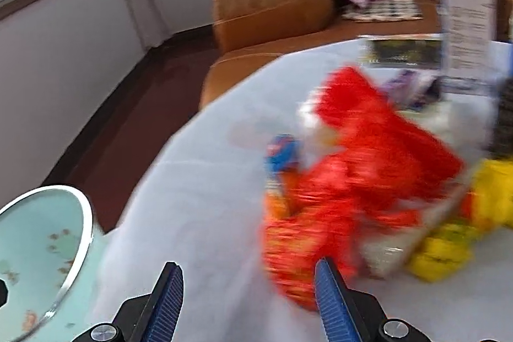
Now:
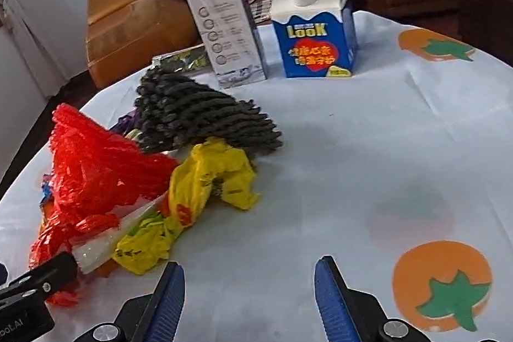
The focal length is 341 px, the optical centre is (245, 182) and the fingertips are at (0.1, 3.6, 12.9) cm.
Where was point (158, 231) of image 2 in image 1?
[470, 240]
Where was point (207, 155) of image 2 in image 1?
out of view
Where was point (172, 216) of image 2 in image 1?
[476, 226]
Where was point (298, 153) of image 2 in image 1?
out of view
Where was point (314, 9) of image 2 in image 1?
out of view
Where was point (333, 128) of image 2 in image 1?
out of view
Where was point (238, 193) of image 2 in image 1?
out of view
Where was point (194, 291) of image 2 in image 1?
[469, 306]
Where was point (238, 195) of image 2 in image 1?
out of view
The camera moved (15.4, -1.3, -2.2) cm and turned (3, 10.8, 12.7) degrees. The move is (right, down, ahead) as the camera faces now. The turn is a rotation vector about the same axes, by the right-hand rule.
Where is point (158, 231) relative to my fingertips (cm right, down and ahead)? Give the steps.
In image 1: (470, 240)
Lens distortion: too large to triangulate
Depth ≈ 20.8 cm
Right of the camera = (x - centre x) * depth / focal length = (158 - 245) * 20.8 / 341 = -5.3 cm
Down from the camera = (y - centre y) * depth / focal length = (231 - 182) * 20.8 / 341 = 3.0 cm
Offset = (right, down, depth) - fingertips = (-5.3, 3.0, 20.8) - (0.1, 3.6, 12.9) = (-5.4, -0.6, 7.9) cm
Would closing now pinch that exact spot? no
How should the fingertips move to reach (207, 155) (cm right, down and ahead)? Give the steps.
In image 1: out of view, so can't triangulate
Depth ≈ 20.7 cm
Right of the camera = (x - centre x) * depth / focal length = (207 - 245) * 20.7 / 341 = -2.3 cm
Down from the camera = (y - centre y) * depth / focal length = (155 - 182) * 20.7 / 341 = -1.6 cm
Offset = (right, down, depth) - fingertips = (-2.3, -1.6, 20.7) - (0.1, 3.6, 12.9) = (-2.4, -5.2, 7.8) cm
Would closing now pinch that exact spot? no
